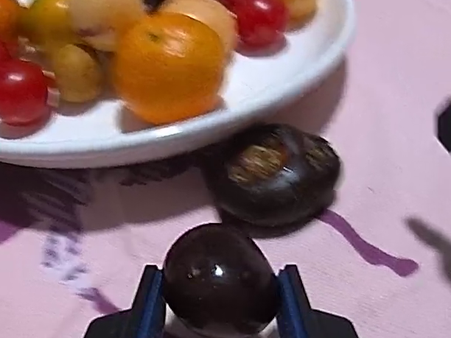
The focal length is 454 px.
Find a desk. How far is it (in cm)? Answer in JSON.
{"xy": [447, 38], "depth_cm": 26.4}
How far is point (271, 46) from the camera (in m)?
0.24
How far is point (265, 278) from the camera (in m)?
0.11
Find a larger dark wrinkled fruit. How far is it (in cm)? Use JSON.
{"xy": [272, 174], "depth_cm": 16.1}
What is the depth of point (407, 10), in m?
0.29
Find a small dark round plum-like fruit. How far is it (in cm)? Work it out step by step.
Location: (220, 289)
Endpoints: (163, 281), (276, 281)
Apparent size = 276 - 163 = 113 px
Real size ~ 2.8 cm
Depth = focal length * real size / apparent size = 454 * 2.8 / 113 = 11.2 cm
